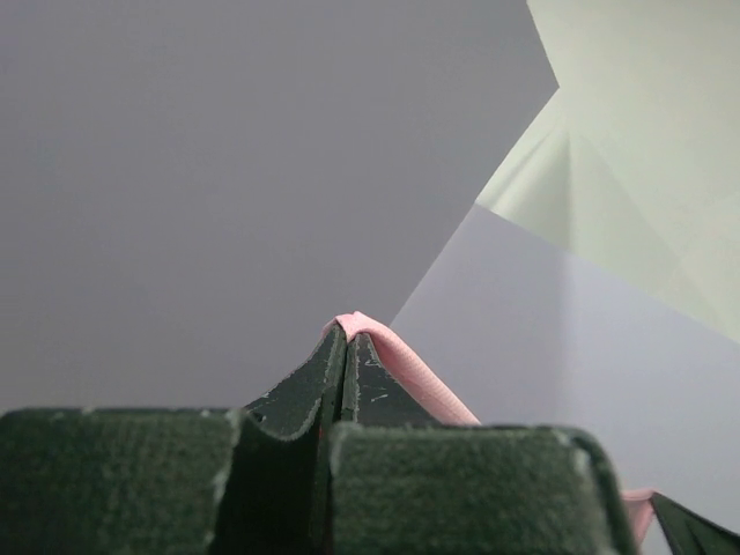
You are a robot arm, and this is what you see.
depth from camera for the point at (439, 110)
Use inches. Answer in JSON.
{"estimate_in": 33.8}

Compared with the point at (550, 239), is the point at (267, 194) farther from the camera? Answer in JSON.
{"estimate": false}

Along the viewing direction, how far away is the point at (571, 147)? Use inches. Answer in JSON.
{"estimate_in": 42.0}

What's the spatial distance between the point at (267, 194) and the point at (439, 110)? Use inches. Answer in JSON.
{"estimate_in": 14.7}

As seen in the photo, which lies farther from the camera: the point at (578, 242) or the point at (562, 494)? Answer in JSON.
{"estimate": "point at (578, 242)"}

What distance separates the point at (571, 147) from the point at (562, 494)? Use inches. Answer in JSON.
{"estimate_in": 46.7}

